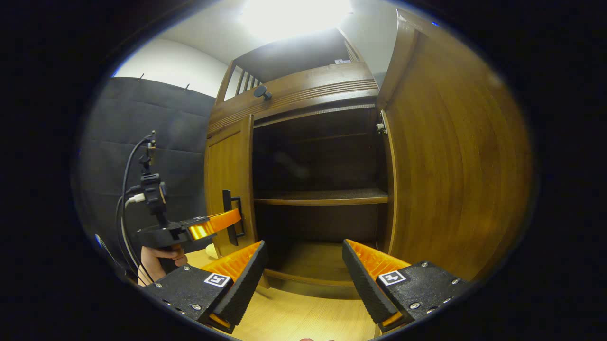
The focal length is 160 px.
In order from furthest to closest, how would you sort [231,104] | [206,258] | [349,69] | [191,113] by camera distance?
[191,113]
[206,258]
[231,104]
[349,69]

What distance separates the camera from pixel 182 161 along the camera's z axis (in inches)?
34.66

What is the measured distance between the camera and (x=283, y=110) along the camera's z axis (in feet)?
0.997

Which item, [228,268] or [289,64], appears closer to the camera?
[228,268]

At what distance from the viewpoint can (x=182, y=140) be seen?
0.869m

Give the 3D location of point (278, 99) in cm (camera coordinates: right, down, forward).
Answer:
(-6.1, -19.6, 31.0)

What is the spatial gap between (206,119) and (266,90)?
1.118m

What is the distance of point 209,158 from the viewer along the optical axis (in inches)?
14.94

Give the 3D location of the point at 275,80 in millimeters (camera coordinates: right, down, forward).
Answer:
(-77, -279, 320)

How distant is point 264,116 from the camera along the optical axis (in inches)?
12.68

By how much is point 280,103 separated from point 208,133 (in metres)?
0.281

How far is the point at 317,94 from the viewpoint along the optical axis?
27.5 centimetres

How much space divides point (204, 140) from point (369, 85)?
128.2 cm

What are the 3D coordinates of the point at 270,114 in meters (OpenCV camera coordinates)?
(-0.078, -0.155, 0.316)

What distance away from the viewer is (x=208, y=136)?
0.406 metres

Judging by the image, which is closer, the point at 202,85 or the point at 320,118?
the point at 320,118

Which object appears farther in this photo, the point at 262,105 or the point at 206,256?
the point at 206,256

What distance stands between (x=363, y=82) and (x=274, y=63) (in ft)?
2.044

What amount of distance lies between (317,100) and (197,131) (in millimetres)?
1194

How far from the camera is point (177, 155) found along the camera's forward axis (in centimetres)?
83.2

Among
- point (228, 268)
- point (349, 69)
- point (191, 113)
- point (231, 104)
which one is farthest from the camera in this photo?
point (191, 113)

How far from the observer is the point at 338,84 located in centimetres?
26.0

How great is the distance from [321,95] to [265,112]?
0.452ft
